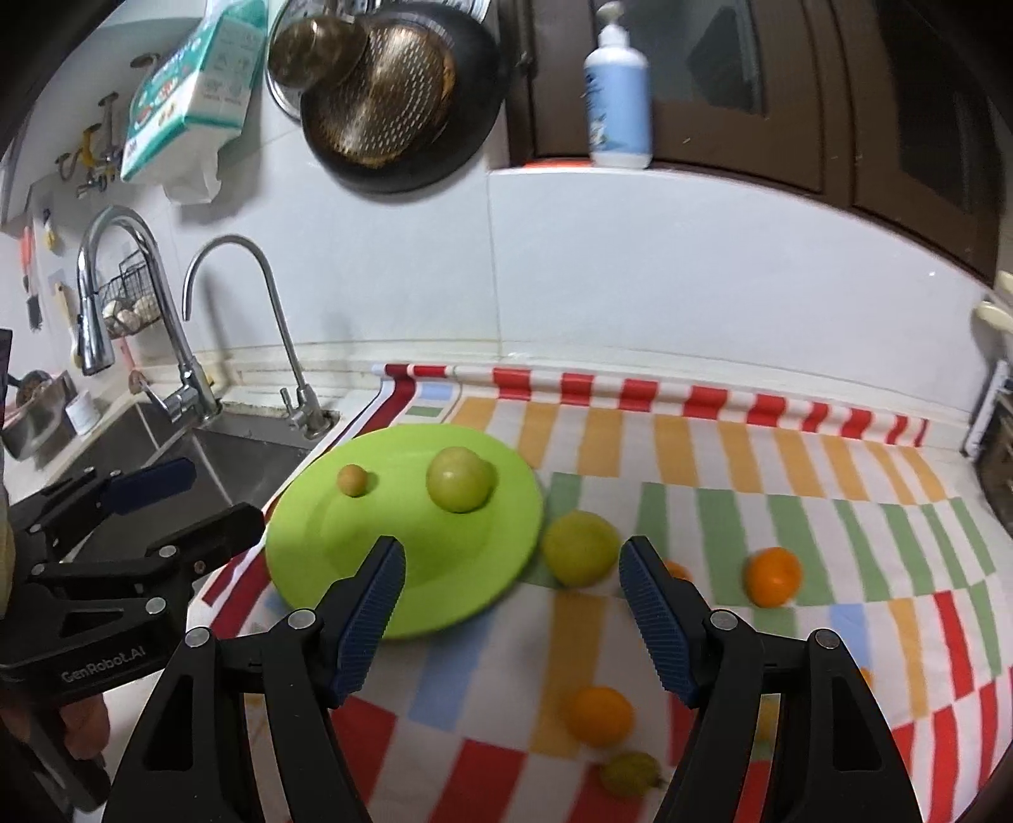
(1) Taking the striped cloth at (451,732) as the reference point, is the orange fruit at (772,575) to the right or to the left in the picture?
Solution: right
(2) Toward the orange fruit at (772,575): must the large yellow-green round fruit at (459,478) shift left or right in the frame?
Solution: right
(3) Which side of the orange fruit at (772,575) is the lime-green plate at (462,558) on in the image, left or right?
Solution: left
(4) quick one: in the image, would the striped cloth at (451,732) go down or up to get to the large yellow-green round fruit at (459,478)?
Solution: up
